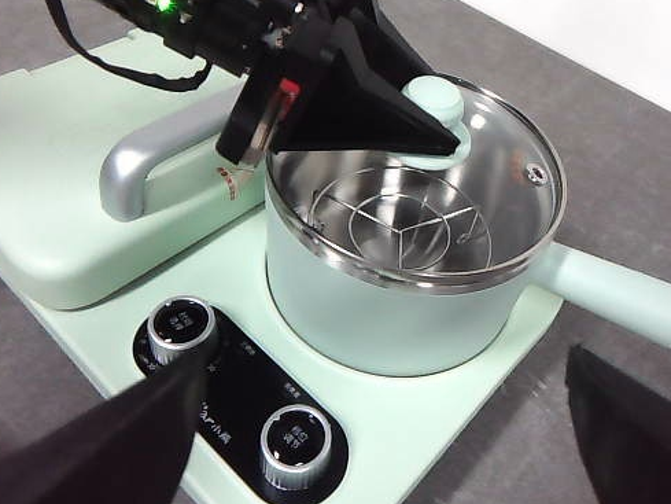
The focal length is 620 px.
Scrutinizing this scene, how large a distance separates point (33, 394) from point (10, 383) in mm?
16

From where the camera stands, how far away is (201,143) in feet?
1.197

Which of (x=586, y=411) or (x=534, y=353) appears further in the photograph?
(x=534, y=353)

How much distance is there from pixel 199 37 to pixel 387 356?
177mm

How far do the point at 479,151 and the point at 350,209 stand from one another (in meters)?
0.084

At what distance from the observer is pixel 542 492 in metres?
0.361

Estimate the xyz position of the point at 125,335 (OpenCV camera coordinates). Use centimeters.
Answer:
(-11.0, 4.4, 34.1)

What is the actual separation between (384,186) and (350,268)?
104 mm

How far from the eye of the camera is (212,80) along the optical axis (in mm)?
433

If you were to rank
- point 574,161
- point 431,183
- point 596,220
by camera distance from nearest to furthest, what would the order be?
point 431,183
point 596,220
point 574,161

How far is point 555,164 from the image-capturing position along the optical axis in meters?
0.310

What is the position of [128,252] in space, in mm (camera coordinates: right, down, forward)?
(-111, 0, 344)

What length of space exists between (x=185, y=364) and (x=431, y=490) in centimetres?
27.9

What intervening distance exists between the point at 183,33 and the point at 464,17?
0.521 meters

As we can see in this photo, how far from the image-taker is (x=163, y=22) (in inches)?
10.35

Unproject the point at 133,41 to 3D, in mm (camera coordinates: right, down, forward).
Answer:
(-147, -154, 461)

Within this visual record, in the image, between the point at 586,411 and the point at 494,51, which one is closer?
the point at 586,411

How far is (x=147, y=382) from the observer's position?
10.9cm

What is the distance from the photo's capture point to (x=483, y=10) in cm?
72.1

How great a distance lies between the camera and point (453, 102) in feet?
0.926

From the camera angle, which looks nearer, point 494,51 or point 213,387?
point 213,387

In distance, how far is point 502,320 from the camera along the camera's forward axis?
1.115 feet

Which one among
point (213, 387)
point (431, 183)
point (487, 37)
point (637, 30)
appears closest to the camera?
point (213, 387)
